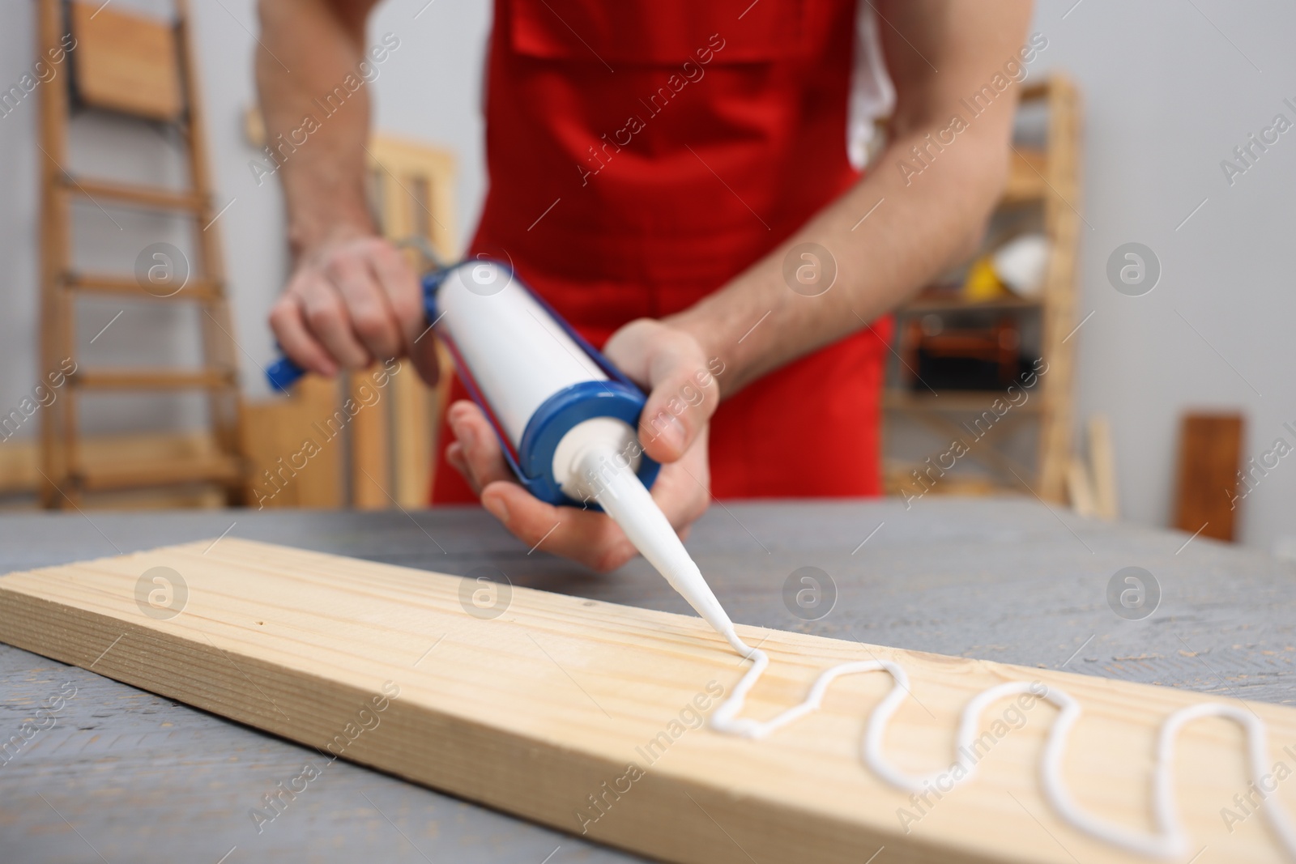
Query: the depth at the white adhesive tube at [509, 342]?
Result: about 0.66 m
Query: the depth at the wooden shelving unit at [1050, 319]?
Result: about 2.27 m
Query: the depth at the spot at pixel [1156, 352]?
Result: about 2.24 m
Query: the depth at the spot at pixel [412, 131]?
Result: about 2.41 m
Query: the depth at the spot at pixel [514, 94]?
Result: about 0.92 m
